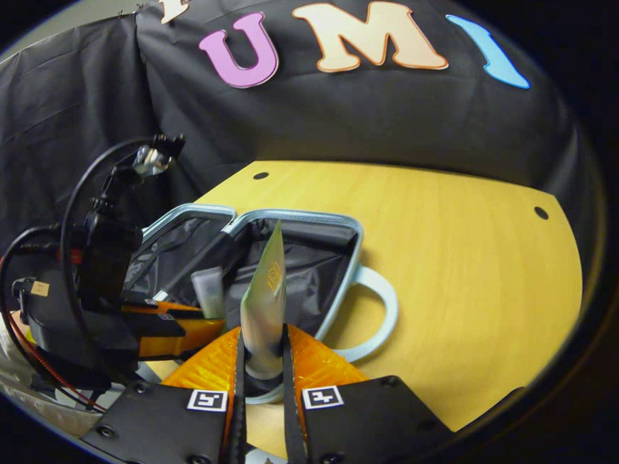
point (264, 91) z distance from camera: 56.8 centimeters.
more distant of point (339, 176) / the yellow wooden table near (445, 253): Point (339, 176).
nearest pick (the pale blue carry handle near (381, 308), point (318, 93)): The pale blue carry handle near (381, 308).
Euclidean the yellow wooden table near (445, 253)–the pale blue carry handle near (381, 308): 17.3 centimeters.
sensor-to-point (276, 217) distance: 41.9 centimeters.
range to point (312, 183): 63.8 centimeters.
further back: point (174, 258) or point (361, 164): Point (361, 164).
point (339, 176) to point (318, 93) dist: 28.3 centimeters.
